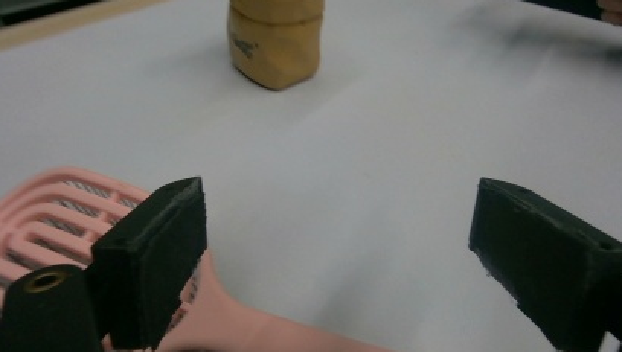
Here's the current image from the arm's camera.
The distance between the lens and the brush at (78, 243) is 14 centimetres.
Of pixel (87, 9) and pixel (570, 98), nearest the camera position is pixel (570, 98).
The scene depth at pixel (197, 238) is 9 centimetres.
The image puts pixel (583, 198) at a depth of 23 centimetres.
In the depth comparison of pixel (69, 26) and pixel (258, 264), the closer one is pixel (258, 264).
The straight-line distance between the brush at (78, 243) and pixel (197, 238) is 8 centimetres.
